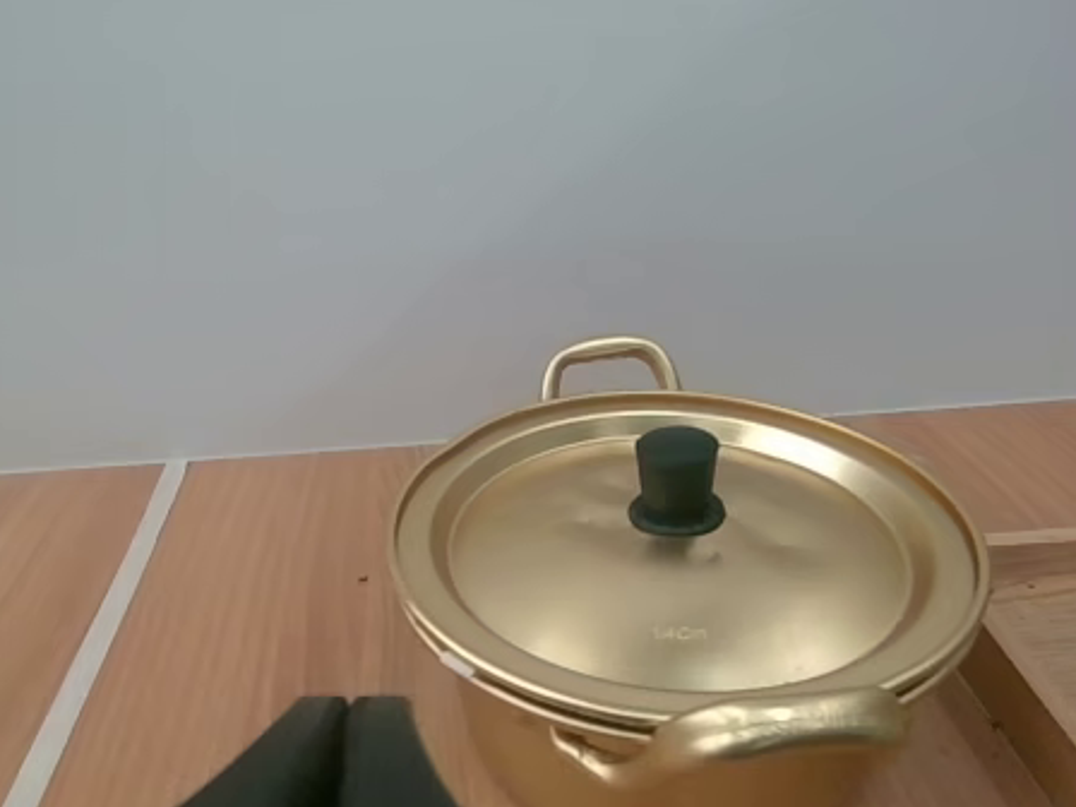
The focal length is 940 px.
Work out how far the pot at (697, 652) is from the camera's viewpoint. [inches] 9 in.
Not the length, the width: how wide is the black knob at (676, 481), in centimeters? 2 cm.
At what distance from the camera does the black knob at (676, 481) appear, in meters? 0.26 m.
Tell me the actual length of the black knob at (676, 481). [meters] 0.03 m.
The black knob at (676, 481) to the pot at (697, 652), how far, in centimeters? 5 cm.
